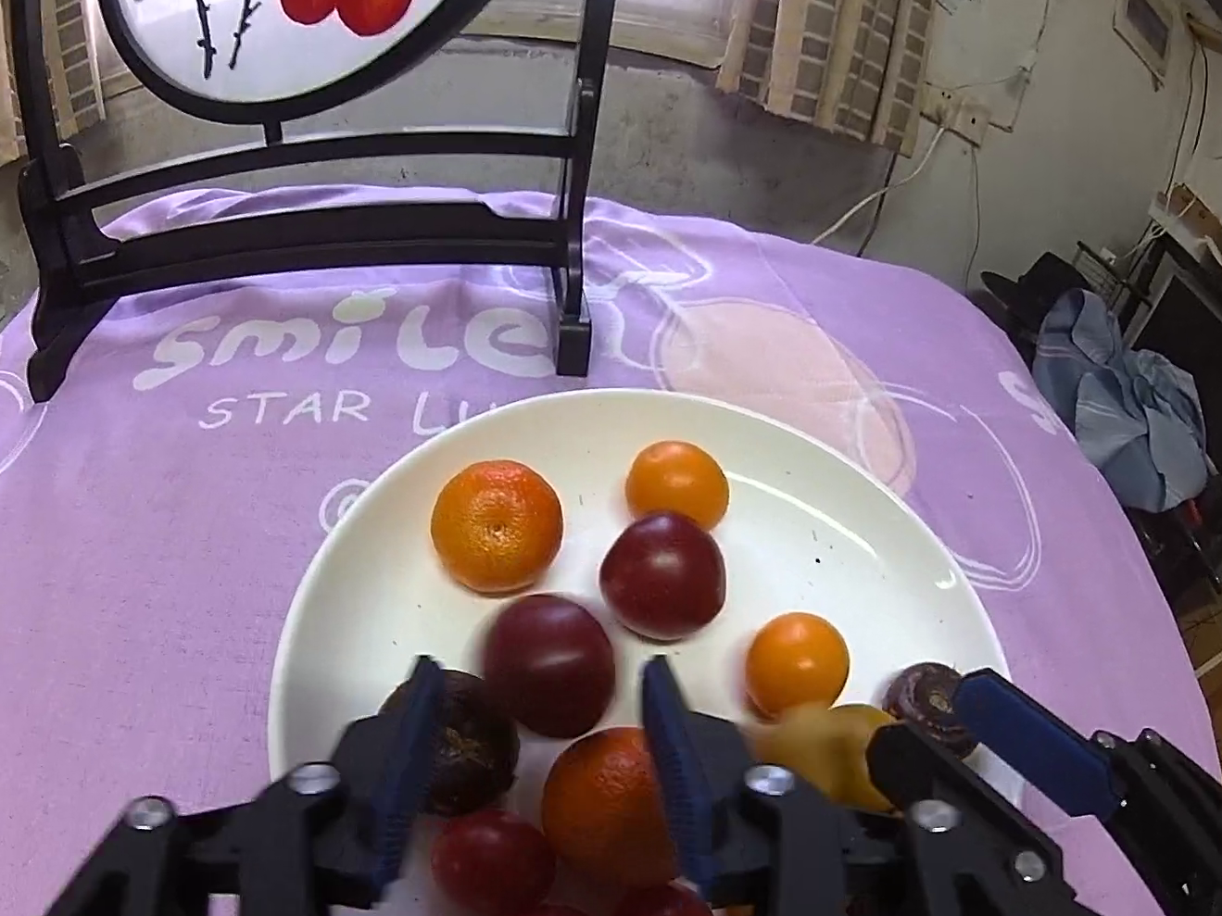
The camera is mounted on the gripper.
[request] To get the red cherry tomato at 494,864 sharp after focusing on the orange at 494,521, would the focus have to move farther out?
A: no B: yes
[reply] A: no
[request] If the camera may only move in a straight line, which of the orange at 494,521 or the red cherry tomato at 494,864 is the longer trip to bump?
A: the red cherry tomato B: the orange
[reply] B: the orange
